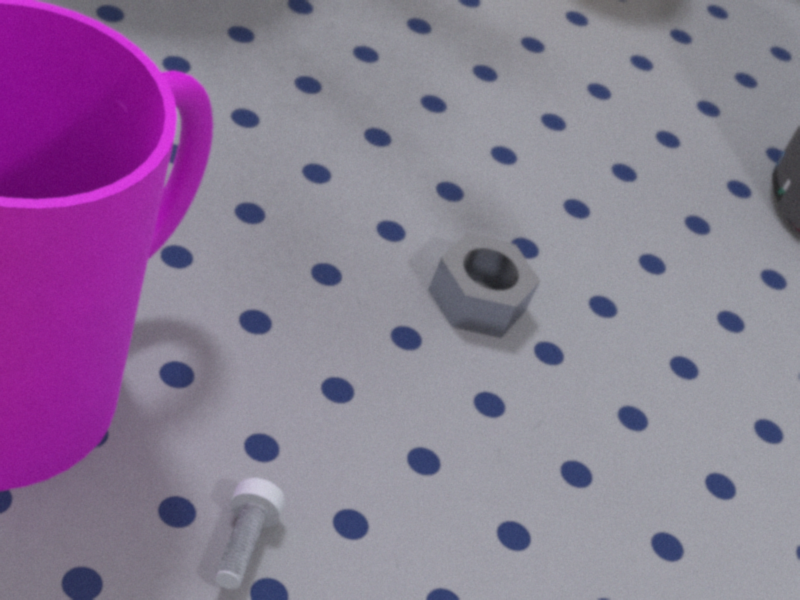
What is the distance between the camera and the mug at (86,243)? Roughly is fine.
36 cm.

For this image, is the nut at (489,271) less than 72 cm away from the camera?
Yes.

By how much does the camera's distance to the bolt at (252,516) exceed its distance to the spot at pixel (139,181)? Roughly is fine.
7 cm.

